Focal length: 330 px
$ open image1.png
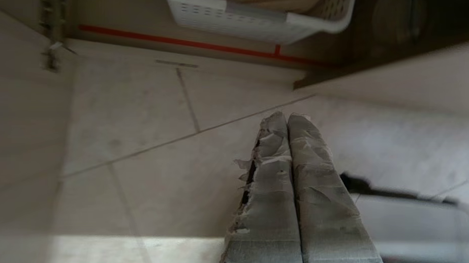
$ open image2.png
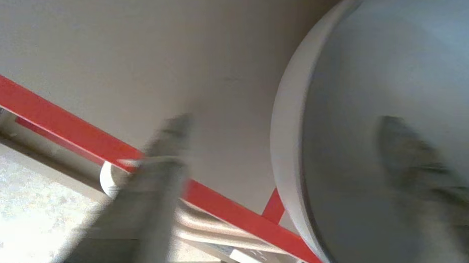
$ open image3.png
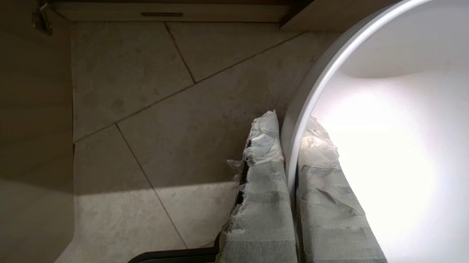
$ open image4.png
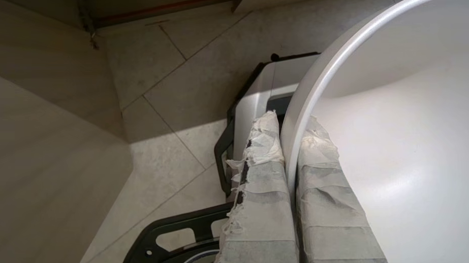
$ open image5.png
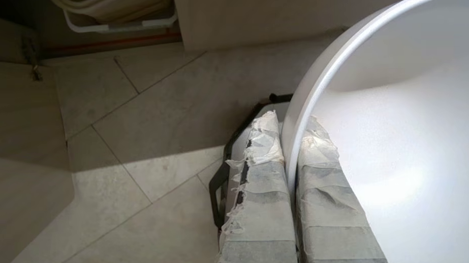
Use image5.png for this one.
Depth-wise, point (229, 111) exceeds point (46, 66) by 6.6 inches.
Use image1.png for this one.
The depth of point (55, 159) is 21.9 inches.
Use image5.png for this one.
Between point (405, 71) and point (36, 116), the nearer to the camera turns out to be point (405, 71).
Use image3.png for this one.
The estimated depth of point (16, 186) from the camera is 17.2 inches.
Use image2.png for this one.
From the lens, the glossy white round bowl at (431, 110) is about 5.5 inches away.
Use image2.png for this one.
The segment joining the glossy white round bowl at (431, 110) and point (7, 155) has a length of 19.5 inches.
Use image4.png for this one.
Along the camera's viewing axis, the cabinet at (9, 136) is 17.6 inches out.
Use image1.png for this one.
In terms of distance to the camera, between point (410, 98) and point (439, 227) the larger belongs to point (410, 98).
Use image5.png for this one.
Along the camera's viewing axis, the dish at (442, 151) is 4.9 inches out.
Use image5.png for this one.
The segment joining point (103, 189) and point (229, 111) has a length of 19.7 inches.
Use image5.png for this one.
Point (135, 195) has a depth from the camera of 45.3 inches.
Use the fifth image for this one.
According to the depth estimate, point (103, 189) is 44.6 inches from the camera.
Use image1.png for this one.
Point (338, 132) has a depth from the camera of 28.7 inches.
